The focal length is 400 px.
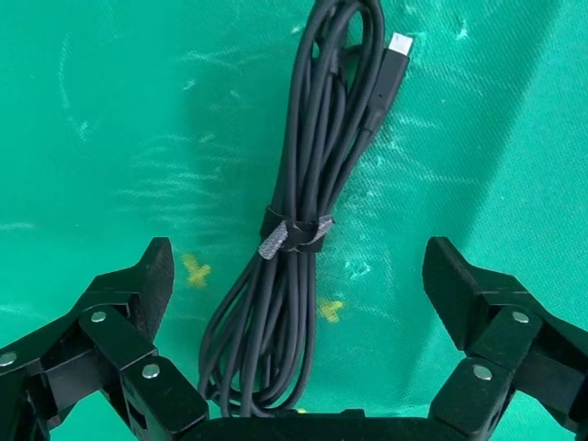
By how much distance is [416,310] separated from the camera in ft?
0.692

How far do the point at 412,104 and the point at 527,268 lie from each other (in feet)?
0.340

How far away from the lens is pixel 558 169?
197mm

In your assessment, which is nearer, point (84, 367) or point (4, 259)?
point (84, 367)

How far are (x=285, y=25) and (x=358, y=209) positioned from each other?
0.300ft

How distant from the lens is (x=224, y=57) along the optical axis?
182 mm

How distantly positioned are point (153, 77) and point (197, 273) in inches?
3.83

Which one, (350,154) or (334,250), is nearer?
(350,154)

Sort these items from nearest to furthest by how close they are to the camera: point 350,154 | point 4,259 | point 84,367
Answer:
1. point 84,367
2. point 350,154
3. point 4,259

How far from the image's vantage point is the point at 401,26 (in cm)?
18.0

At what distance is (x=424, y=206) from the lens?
0.652 ft

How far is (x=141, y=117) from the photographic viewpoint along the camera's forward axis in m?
0.187

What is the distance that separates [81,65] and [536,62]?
0.209 metres

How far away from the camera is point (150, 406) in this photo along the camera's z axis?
0.076 metres

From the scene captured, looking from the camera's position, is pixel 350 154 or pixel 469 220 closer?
pixel 350 154

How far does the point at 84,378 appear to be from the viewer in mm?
100

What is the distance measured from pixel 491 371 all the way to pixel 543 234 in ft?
0.478

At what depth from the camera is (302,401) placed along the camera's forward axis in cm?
22.1

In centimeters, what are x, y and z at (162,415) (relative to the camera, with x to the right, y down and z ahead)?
(-2.5, 3.7, 7.4)

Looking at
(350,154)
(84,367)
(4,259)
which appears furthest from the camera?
(4,259)

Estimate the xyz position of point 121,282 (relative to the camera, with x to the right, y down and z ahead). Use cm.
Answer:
(-5.3, 1.9, 12.1)

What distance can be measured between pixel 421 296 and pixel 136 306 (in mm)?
146

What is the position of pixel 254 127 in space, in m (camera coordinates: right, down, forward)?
(-0.019, -0.044, 0.189)
